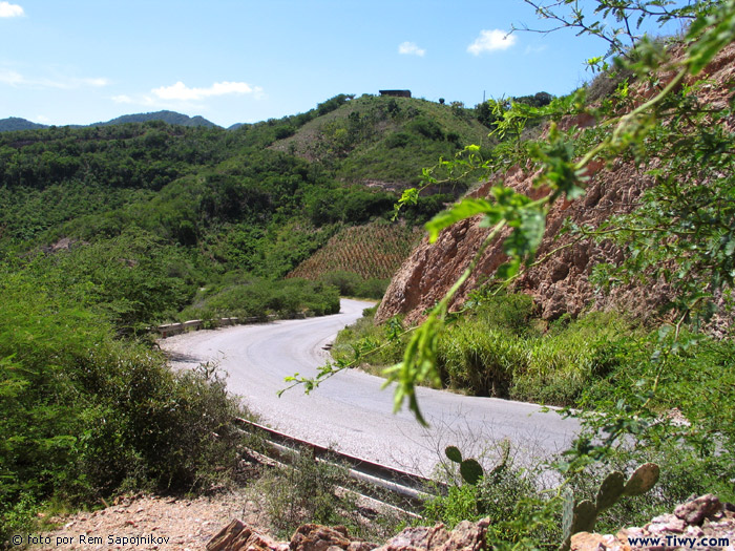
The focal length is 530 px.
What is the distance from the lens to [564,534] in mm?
2377

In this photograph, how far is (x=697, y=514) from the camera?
2590 mm

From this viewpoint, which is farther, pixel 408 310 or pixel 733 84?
pixel 408 310

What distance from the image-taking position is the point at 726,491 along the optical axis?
3.11 m

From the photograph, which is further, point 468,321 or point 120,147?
point 120,147

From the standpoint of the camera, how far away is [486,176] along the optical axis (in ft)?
9.52

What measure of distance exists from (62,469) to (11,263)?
6.84 metres

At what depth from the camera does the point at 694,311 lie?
2.19 metres

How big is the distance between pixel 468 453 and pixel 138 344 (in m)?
4.53

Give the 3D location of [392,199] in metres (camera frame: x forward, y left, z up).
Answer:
(64.50, -3.03, 9.28)

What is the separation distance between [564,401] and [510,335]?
348 centimetres

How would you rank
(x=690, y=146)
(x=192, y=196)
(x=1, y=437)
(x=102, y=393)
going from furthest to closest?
(x=192, y=196)
(x=102, y=393)
(x=1, y=437)
(x=690, y=146)

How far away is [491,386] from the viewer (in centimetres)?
1015

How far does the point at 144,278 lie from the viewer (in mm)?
14961

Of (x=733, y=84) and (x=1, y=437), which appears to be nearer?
(x=733, y=84)

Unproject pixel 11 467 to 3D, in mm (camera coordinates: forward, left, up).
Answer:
(4695, 3186, -1718)

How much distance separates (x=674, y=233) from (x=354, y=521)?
139 inches

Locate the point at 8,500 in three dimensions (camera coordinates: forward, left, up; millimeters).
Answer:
(4688, 3200, -2005)

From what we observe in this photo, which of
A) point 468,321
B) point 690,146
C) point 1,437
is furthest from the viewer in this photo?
point 468,321

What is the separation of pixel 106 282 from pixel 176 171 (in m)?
66.8

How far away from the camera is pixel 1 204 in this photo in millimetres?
50844

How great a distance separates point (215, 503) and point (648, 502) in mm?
3788

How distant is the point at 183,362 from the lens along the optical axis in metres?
13.6
